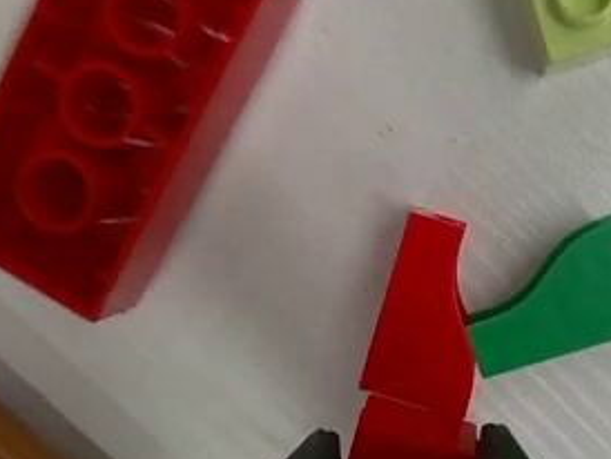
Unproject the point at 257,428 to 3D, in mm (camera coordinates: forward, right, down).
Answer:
(170, -9, 38)

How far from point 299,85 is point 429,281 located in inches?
1.71

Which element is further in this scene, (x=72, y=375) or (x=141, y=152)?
(x=72, y=375)

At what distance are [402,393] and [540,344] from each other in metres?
0.03

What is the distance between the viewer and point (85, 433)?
17.7 cm

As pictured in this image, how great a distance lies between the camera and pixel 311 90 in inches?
6.43

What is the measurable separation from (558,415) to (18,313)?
0.344 feet

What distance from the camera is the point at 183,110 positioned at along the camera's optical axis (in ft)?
0.49

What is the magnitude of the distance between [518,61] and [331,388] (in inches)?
2.71

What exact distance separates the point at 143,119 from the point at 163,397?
0.183 ft

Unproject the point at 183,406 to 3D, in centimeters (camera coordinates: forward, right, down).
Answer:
(17.3, -2.3, 3.4)

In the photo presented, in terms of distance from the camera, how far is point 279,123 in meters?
0.17

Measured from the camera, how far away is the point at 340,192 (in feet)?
0.54

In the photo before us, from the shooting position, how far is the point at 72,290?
15.2 centimetres

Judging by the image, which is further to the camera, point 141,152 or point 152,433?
point 152,433

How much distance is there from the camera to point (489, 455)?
4.80 inches

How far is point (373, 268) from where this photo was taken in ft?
0.54

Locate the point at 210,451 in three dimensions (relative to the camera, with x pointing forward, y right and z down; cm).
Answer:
(17.2, -1.8, 4.3)

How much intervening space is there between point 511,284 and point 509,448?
4.2 centimetres

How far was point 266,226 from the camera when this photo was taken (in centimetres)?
16.7
